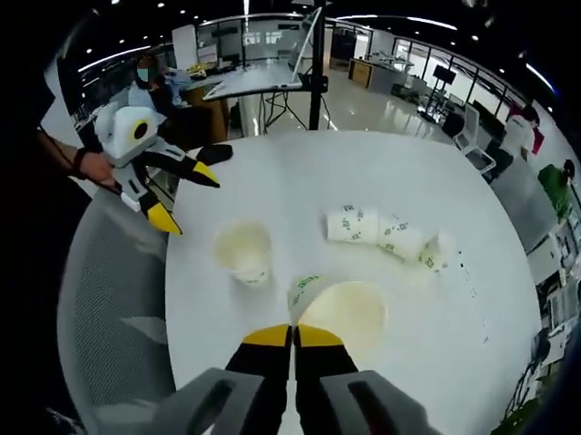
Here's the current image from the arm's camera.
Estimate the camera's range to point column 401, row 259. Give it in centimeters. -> Approx. 30.5 centimeters
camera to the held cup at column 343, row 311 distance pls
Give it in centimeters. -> Approx. 10.8 centimeters
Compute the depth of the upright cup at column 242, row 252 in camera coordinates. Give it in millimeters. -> Approx. 209 millimeters
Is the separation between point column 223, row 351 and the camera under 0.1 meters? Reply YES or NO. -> NO
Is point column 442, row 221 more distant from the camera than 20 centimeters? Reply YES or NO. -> YES
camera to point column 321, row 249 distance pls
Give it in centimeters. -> Approx. 31.2 centimeters
